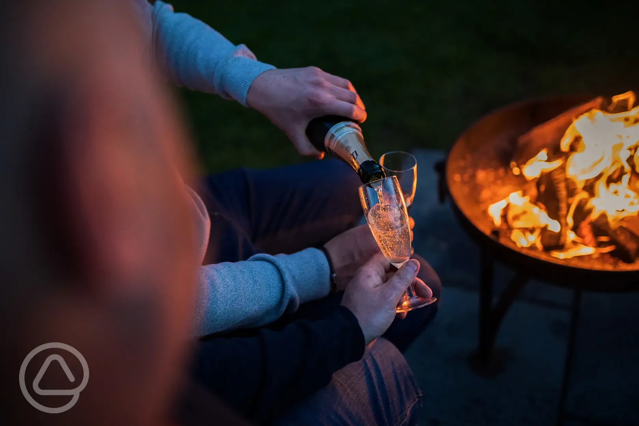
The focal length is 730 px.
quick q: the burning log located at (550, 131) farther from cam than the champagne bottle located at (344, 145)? yep
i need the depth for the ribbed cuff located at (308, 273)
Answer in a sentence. The distance between the lens and the ribbed cuff located at (308, 273) is 109.3 cm.
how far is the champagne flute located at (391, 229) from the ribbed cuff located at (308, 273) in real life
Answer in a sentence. The distance from the ribbed cuff located at (308, 273) to the champagne flute located at (391, 229) is 14.5 cm.
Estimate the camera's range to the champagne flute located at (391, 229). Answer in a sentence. The photo places the champagne flute located at (391, 229) at a depth of 104.4 cm.
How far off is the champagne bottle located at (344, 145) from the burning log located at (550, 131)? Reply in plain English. Straight-line distance, the burning log located at (550, 131) to the champagne bottle located at (344, 145): 41.5 cm.
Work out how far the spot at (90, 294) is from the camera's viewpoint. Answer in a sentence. The distance between the lens and the spot at (90, 294) is 67.7 cm.
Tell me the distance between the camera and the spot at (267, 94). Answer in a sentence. The distance between the lens and the spot at (267, 94) is 116.3 cm.
